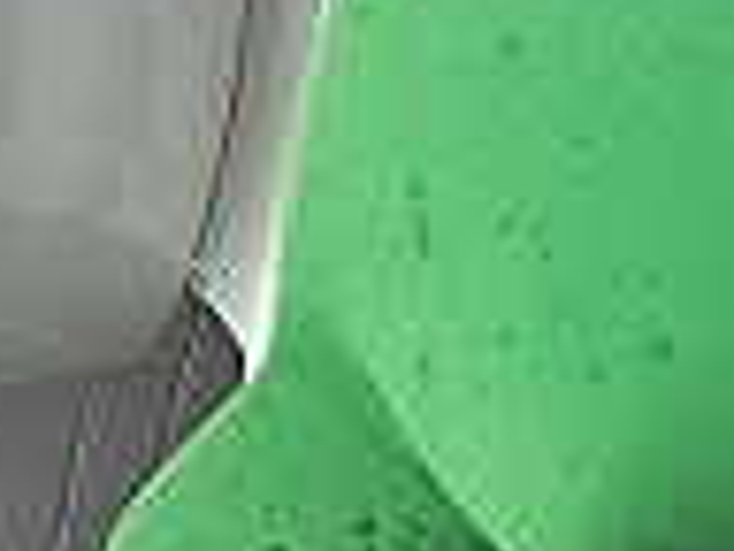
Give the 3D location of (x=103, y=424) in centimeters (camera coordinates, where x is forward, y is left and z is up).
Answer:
(65.5, 24.3, -13.9)

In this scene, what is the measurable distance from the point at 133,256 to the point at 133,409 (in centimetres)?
33.4

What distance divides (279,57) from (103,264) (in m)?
0.14

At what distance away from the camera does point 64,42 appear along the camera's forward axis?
31.3 centimetres

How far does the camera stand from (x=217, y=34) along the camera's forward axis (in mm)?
343

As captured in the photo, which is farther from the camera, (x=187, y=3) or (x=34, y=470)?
(x=34, y=470)

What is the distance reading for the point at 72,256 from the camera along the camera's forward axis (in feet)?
1.18

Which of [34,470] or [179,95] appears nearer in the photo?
[179,95]

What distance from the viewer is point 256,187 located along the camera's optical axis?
0.36 m

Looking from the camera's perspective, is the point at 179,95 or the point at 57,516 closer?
the point at 179,95

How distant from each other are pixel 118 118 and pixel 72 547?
0.52 metres

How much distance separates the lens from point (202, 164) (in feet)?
1.20

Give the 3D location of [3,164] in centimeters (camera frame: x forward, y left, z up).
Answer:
(32.2, 16.4, 5.1)

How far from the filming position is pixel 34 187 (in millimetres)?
333

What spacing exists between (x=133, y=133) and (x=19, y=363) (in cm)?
14.9

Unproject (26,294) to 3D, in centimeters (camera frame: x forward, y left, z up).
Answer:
(36.1, 17.2, -0.9)

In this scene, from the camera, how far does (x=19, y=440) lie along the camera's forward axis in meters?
0.62

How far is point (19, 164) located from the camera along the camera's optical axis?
0.33m

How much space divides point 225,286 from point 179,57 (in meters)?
0.12

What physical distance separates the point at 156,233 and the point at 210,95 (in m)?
0.08

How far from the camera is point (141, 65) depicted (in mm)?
332
